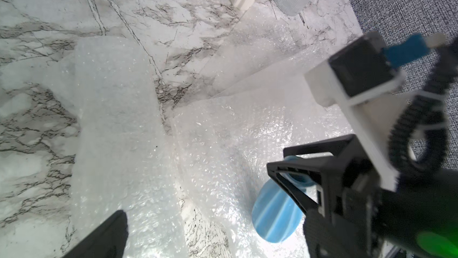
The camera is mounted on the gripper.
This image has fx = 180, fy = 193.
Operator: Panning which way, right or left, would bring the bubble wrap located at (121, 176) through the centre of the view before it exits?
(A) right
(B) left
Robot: (B)
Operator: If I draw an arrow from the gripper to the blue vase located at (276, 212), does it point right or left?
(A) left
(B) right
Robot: (B)
